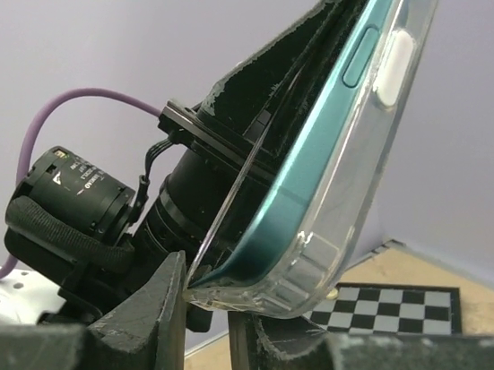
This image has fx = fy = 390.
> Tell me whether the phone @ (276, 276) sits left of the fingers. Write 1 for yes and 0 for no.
0
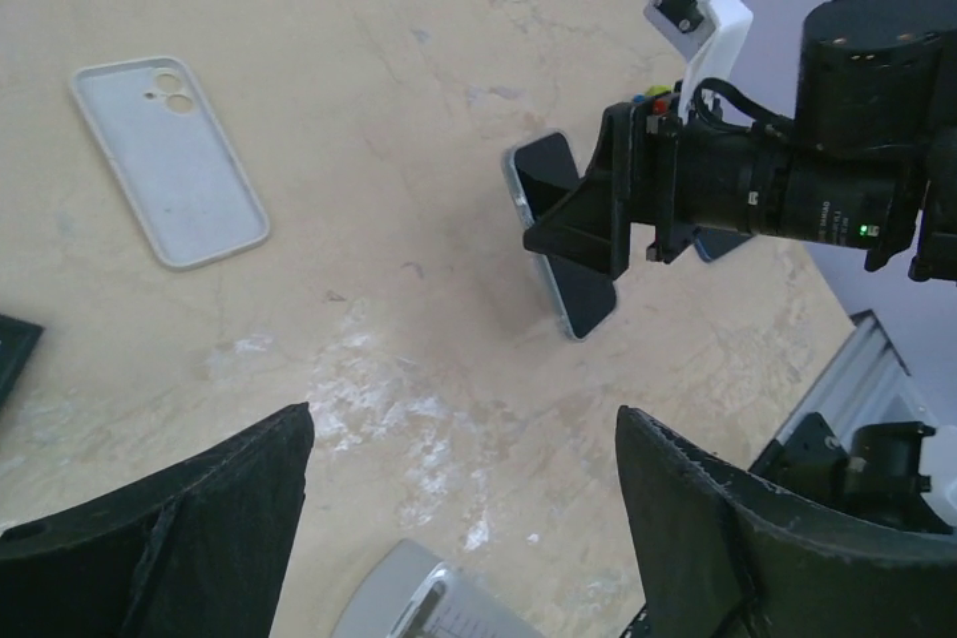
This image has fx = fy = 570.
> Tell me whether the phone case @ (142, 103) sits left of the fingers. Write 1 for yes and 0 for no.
1
